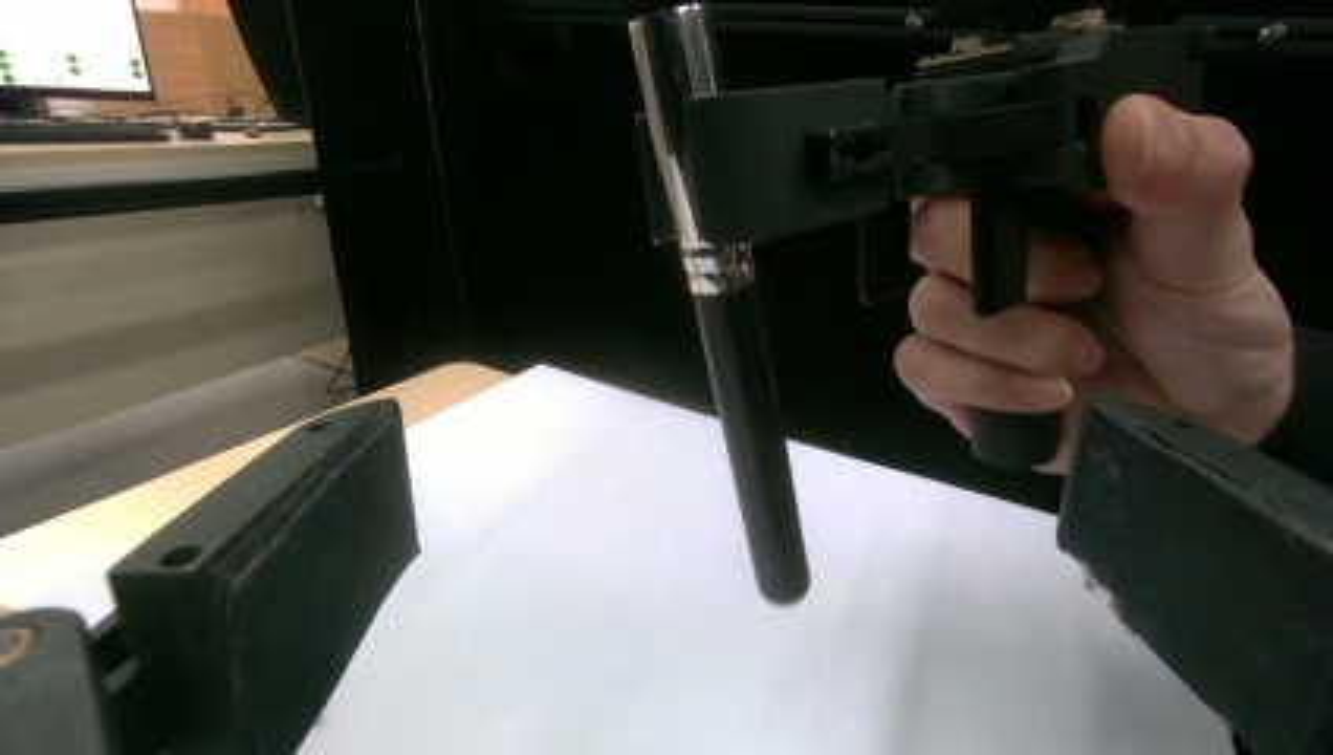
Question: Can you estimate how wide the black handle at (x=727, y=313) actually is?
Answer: 1 cm

